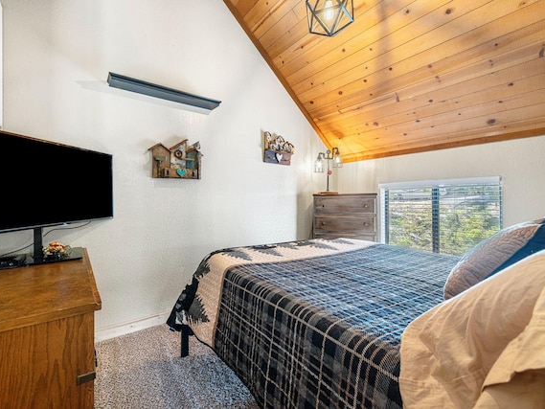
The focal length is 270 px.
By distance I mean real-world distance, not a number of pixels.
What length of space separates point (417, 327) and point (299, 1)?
2719mm

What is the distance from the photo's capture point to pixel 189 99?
2450 mm

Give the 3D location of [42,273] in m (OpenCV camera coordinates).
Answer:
(-1.03, 0.31, 1.24)

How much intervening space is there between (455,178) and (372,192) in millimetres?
923

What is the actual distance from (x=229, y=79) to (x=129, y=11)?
3.16 ft

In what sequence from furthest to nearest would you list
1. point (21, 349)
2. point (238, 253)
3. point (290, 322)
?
1. point (238, 253)
2. point (290, 322)
3. point (21, 349)

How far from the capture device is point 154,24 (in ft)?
7.73

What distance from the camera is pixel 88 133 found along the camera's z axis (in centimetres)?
204

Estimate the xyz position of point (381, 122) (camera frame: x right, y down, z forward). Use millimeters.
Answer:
(1182, -890, 2928)

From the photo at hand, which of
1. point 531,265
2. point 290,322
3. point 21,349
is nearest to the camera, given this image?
point 531,265

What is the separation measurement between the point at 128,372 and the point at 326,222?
232 centimetres

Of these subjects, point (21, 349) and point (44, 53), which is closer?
point (21, 349)

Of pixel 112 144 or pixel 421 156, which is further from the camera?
pixel 421 156

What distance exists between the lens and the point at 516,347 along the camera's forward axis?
0.43m

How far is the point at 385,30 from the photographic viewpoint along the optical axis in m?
2.19

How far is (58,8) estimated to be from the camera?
196 centimetres

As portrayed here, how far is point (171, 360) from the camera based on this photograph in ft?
6.05

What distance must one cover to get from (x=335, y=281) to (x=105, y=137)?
198 cm

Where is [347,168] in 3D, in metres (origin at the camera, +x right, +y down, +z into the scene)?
(1.02, -0.50, 3.71)

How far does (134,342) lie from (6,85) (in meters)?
1.93

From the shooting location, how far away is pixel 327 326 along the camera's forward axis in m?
0.88

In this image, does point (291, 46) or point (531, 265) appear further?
point (291, 46)

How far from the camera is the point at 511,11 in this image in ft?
5.55
